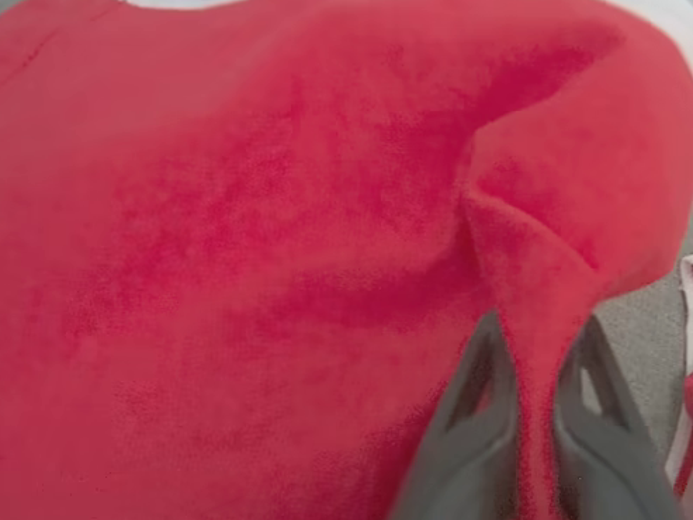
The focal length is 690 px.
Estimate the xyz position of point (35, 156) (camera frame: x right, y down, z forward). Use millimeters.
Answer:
(-59, -20, 163)

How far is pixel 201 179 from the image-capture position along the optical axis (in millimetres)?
151

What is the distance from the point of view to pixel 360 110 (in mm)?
147

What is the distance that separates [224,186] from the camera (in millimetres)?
150

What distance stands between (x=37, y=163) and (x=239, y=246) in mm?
44

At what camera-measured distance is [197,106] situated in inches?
6.14

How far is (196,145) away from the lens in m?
0.152

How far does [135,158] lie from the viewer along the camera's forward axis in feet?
0.505

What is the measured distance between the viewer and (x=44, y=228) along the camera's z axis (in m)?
0.153

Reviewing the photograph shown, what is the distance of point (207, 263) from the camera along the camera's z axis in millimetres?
148

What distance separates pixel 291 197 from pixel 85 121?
0.048 metres

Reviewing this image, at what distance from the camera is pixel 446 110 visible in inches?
5.53

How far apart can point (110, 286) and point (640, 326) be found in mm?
153

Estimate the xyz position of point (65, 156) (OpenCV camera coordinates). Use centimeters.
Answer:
(-5.3, -2.0, 16.0)

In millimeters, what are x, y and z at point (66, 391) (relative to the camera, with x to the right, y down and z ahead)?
(-49, 24, 144)
